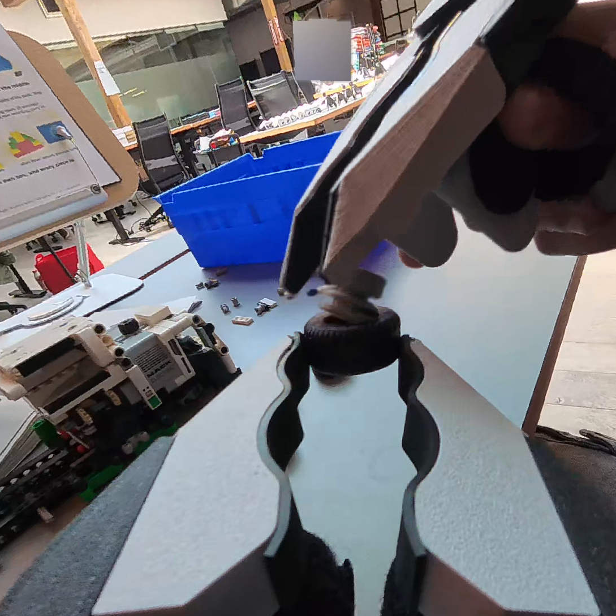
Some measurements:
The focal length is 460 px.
Work out which of the grey worktop @ (468, 319) and the spot at (384, 56) is closer to the camera. Answer: the grey worktop @ (468, 319)
Seen from the camera, which is farther off, the blue bin @ (244, 202) or the black tyre @ (351, 340)? Answer: the blue bin
Depth to the truck model @ (115, 366), please. Roughly is fine. Answer: about 30 cm
